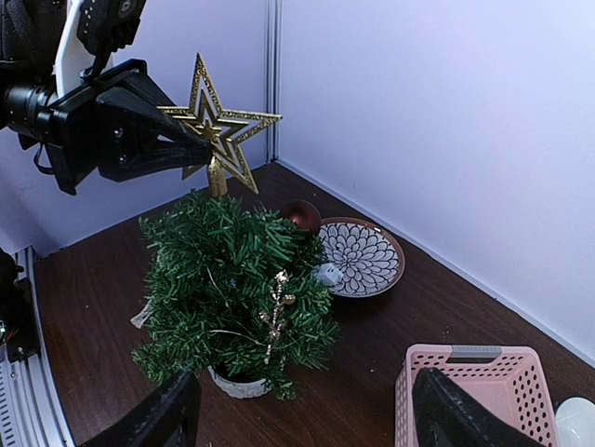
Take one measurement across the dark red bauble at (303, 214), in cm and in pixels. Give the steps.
Real size ≈ 4.0 cm
Edges: (287, 204), (320, 225)
Size in the image = √((320 - 287)² + (225 - 204)²) = 39 px
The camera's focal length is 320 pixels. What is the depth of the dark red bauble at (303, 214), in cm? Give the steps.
Distance from the camera = focal length × real size / size in the image = 320 × 4.0 / 39 = 32.8 cm
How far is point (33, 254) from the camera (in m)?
0.542
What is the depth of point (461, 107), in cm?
48.8
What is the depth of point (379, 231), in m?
0.617
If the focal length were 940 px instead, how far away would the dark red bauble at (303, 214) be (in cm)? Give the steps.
Distance from the camera = focal length × real size / size in the image = 940 × 4.0 / 39 = 96.4 cm
